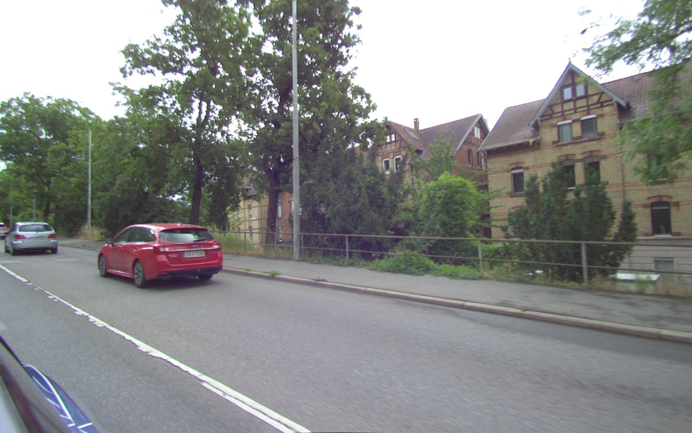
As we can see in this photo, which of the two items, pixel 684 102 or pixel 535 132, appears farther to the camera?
pixel 535 132

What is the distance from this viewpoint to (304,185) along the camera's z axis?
13.9 meters

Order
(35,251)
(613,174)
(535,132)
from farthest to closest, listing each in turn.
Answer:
(535,132)
(613,174)
(35,251)

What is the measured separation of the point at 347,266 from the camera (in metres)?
10.5

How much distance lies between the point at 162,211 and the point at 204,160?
22.6 feet

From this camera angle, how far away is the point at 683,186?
823 inches

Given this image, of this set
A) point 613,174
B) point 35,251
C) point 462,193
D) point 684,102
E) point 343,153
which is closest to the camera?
point 684,102

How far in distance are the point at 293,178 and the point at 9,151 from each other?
46685 mm

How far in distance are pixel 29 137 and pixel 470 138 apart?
4925 cm

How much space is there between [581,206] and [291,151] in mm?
10610

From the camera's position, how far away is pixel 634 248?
7613 millimetres

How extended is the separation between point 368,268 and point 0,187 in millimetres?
90181

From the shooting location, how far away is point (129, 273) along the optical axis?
8.51 meters

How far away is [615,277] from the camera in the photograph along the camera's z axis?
25.4 ft

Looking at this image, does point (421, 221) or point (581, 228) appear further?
point (421, 221)

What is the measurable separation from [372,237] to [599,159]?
21389 millimetres

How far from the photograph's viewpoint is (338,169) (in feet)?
44.4

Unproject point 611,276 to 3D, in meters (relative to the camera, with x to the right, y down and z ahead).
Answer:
(5.83, 1.29, 7.75)

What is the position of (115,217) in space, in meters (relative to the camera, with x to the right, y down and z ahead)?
(-15.98, 0.14, 25.56)

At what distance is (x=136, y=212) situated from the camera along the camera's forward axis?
81.3ft

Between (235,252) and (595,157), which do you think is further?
(595,157)

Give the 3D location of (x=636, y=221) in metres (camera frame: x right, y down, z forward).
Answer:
(6.36, 0.13, 7.72)

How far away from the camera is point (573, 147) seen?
80.7ft
